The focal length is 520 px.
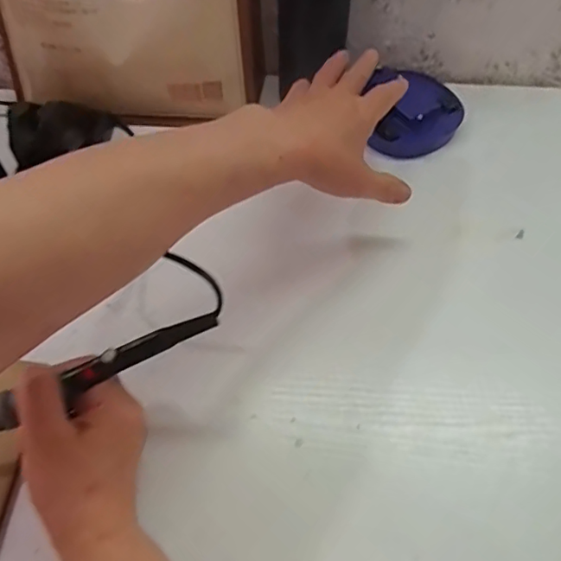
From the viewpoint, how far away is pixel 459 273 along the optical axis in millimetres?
423

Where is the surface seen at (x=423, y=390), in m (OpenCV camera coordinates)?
(0.100, 0.077, 0.365)

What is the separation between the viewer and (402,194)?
40.2 centimetres

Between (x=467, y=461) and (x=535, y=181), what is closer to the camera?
(x=467, y=461)

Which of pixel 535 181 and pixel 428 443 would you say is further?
pixel 535 181

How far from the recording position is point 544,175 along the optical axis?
1.577ft

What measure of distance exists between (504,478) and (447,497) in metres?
0.04

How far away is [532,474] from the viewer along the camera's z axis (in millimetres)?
325

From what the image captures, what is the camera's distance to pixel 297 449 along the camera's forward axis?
13.44 inches

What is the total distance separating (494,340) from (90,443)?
11.43 inches

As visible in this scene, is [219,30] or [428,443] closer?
[428,443]

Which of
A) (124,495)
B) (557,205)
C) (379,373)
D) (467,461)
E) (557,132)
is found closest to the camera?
(124,495)

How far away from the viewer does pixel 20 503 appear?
1.036 ft

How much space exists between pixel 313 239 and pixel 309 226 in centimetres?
1.3

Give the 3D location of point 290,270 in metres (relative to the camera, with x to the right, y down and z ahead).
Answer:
(0.008, -0.008, 0.419)

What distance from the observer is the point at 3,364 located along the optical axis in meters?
0.23

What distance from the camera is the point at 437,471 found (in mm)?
329

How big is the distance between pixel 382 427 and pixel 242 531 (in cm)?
11.2

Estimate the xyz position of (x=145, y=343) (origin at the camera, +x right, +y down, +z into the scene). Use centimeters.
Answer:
(-7.7, 3.6, 29.5)

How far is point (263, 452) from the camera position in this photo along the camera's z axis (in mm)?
340

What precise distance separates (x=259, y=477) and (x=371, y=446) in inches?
2.99

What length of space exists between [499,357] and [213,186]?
0.806 ft

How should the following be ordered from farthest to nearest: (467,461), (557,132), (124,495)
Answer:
1. (557,132)
2. (467,461)
3. (124,495)
